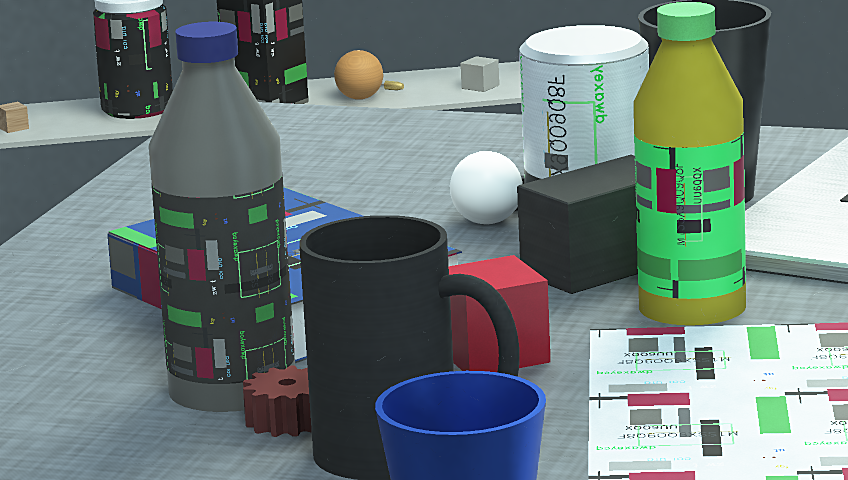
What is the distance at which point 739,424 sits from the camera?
57.41 inches

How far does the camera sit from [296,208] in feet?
5.596

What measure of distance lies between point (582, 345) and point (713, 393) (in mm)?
98

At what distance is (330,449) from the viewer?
4.664ft

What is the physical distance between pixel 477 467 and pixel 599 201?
0.392 meters

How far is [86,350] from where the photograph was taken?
1.600m

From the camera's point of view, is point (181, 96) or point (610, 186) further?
point (610, 186)

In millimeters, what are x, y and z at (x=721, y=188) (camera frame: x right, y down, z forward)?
(155, -27, 1571)

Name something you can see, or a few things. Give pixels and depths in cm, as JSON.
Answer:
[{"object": "block", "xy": [581, 225], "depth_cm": 163.8}, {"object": "gear", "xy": [278, 402], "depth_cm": 146.9}]

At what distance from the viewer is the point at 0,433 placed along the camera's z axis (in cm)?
149.5

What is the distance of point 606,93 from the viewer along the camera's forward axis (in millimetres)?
1701

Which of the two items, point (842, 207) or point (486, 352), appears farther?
point (842, 207)

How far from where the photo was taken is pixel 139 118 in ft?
11.326

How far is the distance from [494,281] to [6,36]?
14.814ft

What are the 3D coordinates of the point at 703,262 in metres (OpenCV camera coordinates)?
(0.147, 0.012, 1.580)

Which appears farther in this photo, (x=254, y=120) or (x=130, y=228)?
(x=130, y=228)

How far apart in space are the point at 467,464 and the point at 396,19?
15.367 ft

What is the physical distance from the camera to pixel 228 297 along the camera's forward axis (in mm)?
1488
